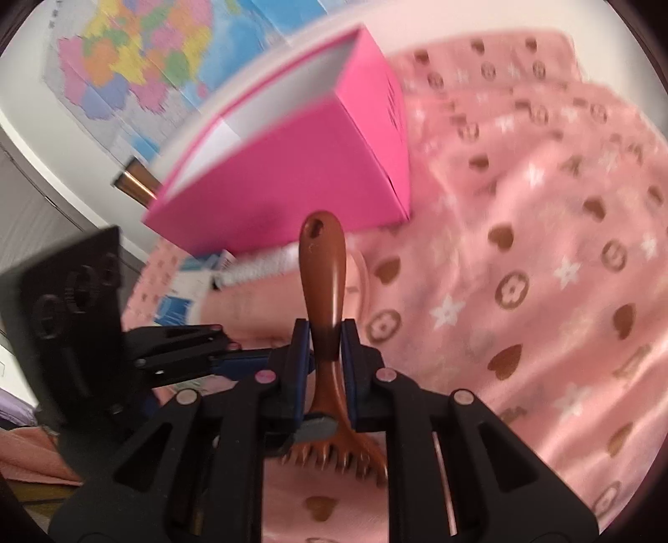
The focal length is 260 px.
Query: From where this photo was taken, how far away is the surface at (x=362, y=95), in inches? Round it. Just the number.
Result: 5
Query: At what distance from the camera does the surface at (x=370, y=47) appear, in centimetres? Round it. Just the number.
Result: 18
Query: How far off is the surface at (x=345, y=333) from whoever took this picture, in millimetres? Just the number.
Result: 108
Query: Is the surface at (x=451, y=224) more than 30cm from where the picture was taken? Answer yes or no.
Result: no
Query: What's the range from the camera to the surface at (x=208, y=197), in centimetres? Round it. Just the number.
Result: 19
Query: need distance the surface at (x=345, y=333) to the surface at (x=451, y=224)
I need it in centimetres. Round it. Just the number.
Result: 10
